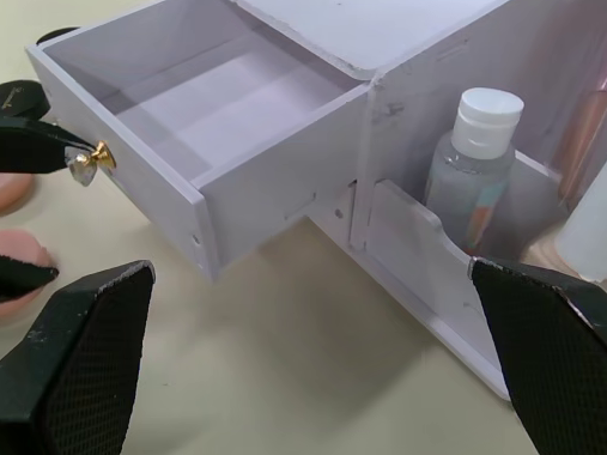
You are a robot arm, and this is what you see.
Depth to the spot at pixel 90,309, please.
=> About 2.7 inches.
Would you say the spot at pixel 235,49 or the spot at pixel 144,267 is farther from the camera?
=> The spot at pixel 235,49.
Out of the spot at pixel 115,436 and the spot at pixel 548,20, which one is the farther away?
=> The spot at pixel 548,20.
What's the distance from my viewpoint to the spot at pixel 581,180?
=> About 7.9 inches.
